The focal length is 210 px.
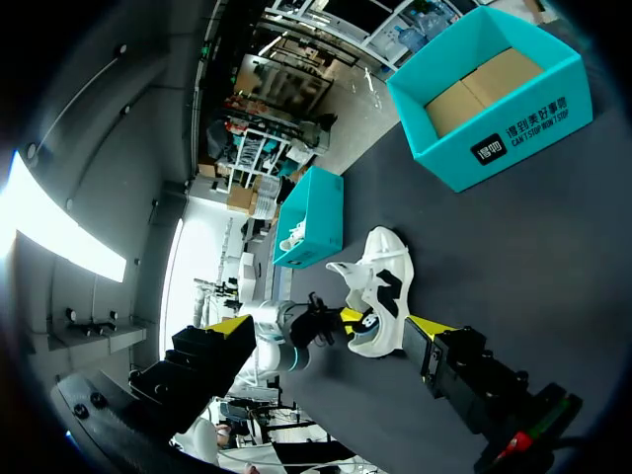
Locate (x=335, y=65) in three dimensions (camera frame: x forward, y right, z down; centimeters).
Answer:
(365.6, 13.4, -429.7)

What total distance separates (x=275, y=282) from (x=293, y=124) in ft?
9.318

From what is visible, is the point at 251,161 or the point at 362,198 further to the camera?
the point at 251,161

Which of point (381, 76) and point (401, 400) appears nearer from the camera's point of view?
point (401, 400)

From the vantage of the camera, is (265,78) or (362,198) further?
(265,78)

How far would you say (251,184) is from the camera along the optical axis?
14.543 ft

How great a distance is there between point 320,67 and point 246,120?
2812 mm

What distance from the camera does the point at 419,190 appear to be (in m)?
0.439

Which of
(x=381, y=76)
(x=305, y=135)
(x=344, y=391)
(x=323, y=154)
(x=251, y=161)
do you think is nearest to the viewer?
(x=344, y=391)

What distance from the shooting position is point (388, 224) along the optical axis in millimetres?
513

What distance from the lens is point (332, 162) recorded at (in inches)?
117.90

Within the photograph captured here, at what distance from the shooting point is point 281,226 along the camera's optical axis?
38.18 inches

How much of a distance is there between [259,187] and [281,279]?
2.151 m

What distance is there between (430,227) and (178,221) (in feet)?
17.768

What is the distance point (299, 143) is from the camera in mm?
3207

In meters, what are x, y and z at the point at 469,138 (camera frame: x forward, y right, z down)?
(0.217, 0.198, -0.148)

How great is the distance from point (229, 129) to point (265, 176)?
3.473ft

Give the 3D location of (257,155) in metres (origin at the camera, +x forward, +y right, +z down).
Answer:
(3.502, -1.366, -1.655)

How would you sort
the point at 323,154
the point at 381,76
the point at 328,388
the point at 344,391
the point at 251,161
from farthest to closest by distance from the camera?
the point at 251,161
the point at 323,154
the point at 381,76
the point at 328,388
the point at 344,391

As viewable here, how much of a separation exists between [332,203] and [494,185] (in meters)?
0.527

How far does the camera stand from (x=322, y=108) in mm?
4229

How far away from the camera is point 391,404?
1.142 ft

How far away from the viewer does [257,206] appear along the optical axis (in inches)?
113.59
